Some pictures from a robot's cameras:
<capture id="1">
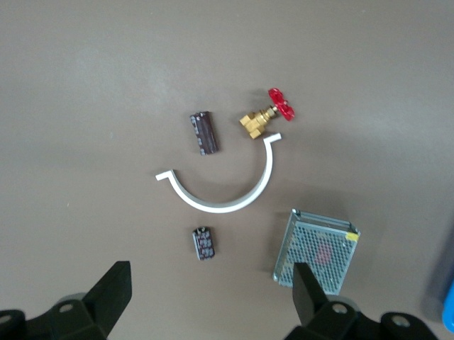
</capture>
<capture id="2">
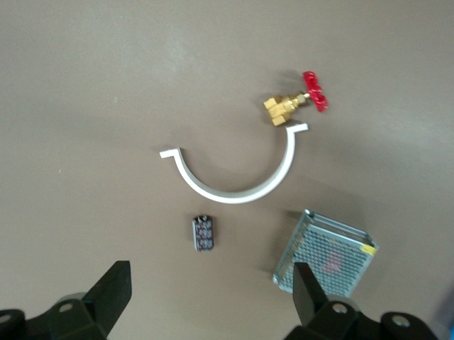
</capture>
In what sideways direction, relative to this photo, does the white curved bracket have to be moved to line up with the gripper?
Left.
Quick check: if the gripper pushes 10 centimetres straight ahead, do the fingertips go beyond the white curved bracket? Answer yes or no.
No.
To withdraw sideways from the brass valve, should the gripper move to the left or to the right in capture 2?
Left.
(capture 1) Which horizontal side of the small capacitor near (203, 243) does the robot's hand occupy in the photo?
Right.
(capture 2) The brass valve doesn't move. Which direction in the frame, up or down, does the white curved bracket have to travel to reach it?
Up.
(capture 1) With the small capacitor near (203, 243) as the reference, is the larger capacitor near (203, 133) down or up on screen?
Up.
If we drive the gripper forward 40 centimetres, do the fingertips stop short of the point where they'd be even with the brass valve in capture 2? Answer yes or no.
No.
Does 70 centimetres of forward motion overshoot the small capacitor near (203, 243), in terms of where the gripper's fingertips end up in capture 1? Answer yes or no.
Yes.
